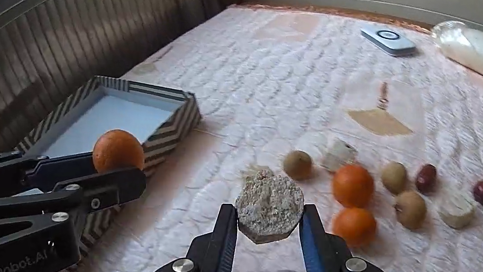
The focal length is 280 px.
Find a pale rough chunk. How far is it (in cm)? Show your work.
Location: (269, 204)
Endpoints: (247, 236), (290, 178)
Size in pixels = sqrt((290 - 247)^2 + (236 - 178)^2) = 72 px
Physical size: about 3.2 cm
Depth = focal length * physical size / size in pixels = 280 * 3.2 / 72 = 12.4 cm
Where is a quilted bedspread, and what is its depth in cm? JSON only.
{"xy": [276, 81], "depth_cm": 35.5}
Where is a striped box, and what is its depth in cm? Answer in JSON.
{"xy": [163, 146], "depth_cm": 26.0}
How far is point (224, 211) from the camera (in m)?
0.113
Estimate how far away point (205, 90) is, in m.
0.358
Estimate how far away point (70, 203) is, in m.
0.089
